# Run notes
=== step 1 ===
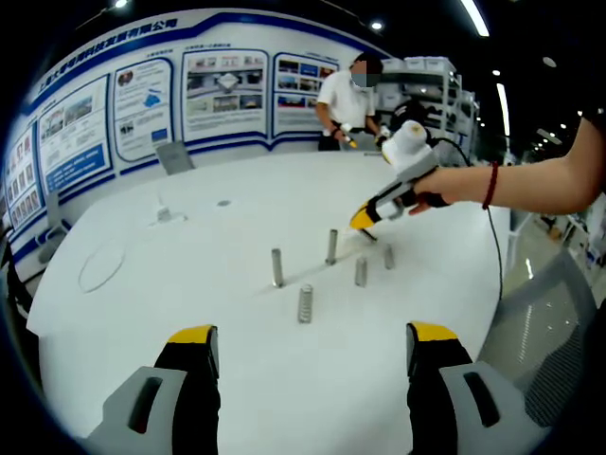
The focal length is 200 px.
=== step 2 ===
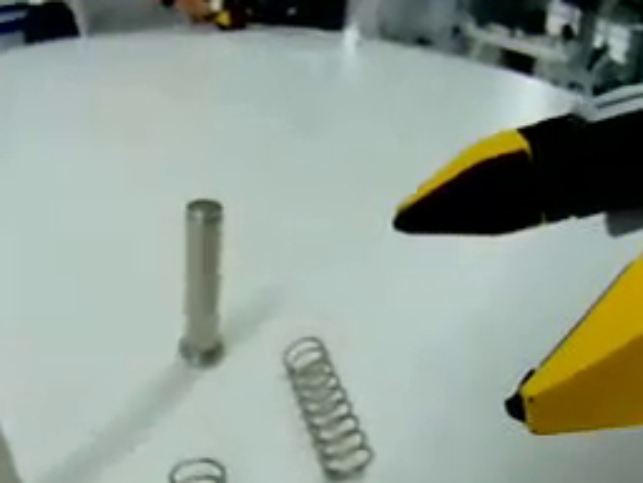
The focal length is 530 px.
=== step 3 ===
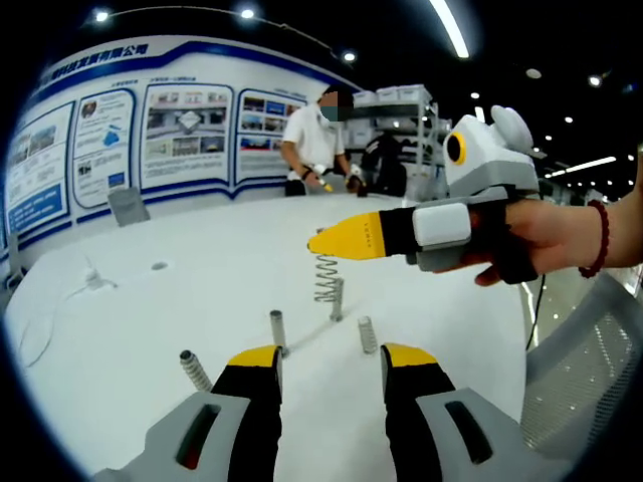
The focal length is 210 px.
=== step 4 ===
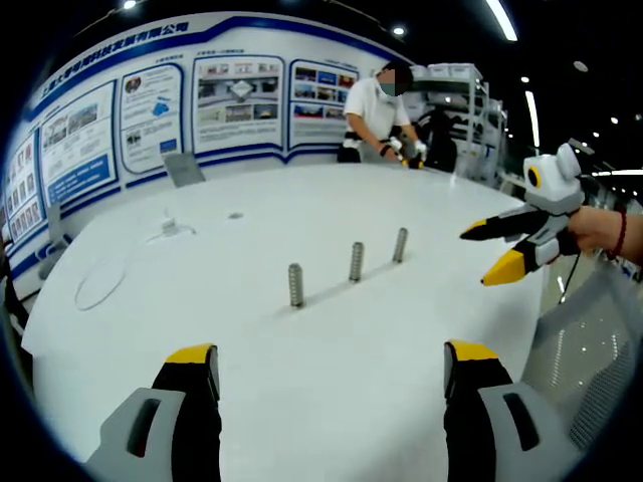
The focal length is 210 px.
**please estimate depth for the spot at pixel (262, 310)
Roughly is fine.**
It's roughly 0.24 metres from the lens.

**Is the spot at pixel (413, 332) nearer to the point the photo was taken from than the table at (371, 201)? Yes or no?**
Yes.

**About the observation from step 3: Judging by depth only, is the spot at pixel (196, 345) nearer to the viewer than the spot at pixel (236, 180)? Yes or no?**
Yes.

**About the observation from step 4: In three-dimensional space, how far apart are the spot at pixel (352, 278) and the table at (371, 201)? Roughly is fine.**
Somewhere around 0.39 metres.

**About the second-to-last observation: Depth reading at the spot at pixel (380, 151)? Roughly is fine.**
2.15 metres.

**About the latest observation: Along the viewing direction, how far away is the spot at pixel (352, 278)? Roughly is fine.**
Roughly 0.29 metres from the viewpoint.

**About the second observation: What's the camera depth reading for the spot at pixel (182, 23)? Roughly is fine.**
It's roughly 1.50 metres from the lens.

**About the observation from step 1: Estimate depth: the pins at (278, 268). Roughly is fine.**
0.25 metres from the camera.

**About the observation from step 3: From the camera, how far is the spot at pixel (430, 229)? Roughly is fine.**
0.10 metres or so.

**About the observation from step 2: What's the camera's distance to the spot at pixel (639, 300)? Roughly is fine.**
Roughly 0.08 metres from the viewpoint.

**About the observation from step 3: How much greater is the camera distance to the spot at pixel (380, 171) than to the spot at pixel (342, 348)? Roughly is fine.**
The gap is 2.12 metres.

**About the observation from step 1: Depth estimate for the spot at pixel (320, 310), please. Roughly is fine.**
0.24 metres, roughly.

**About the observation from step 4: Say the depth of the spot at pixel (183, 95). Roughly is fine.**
About 1.25 metres from the camera.

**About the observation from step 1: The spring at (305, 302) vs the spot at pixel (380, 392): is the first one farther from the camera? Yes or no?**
Yes.

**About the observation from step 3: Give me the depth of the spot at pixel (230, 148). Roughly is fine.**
Maybe 1.90 metres.

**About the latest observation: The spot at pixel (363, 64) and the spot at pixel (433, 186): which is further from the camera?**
The spot at pixel (363, 64), by depth.

